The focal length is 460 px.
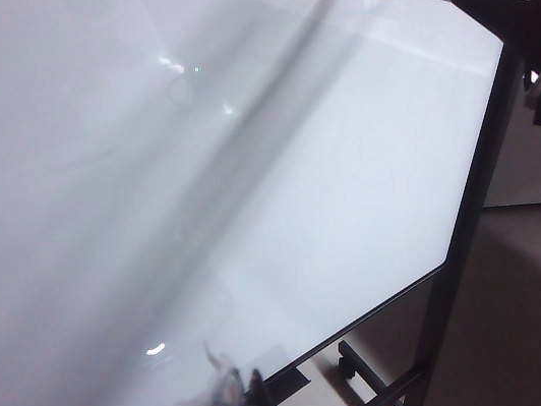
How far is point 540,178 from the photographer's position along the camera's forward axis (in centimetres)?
175.6

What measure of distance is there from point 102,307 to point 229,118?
0.19 metres

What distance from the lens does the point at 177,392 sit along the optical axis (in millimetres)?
518

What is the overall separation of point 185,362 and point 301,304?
0.16 metres

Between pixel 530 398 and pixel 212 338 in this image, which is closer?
pixel 212 338

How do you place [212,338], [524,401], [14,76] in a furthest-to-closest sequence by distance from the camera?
[524,401] > [212,338] > [14,76]

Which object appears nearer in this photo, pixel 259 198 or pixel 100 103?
pixel 100 103

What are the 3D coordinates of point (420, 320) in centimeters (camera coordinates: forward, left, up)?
(147.9, -48.5, -37.8)

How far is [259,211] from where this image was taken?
1.453 ft

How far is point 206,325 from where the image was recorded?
0.49m

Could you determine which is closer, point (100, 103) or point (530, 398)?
point (100, 103)

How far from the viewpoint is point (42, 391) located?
406 millimetres

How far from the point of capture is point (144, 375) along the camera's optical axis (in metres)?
0.47

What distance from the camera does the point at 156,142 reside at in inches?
13.47

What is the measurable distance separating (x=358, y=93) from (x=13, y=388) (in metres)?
0.39

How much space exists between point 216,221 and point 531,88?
10.58 inches

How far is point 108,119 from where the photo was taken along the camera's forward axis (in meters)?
0.31

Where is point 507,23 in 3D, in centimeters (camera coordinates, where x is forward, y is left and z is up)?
(26.8, -14.0, 10.5)

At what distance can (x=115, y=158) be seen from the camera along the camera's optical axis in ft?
1.08

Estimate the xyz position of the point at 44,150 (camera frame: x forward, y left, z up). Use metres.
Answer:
(0.301, 0.144, 0.034)

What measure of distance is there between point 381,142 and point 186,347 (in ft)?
0.99

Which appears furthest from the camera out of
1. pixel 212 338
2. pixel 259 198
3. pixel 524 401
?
pixel 524 401

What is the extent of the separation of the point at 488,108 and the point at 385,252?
23.1cm
